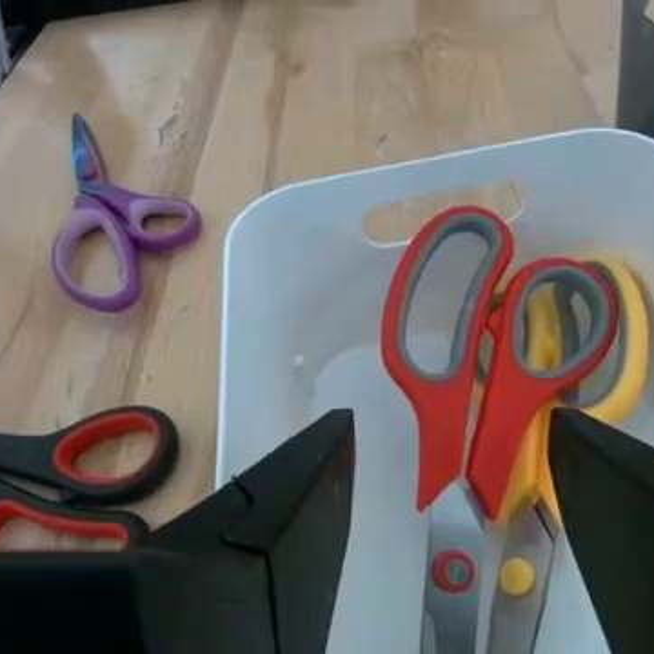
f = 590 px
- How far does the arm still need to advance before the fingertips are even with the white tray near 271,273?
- ~3.6in.
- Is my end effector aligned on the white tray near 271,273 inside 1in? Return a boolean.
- False
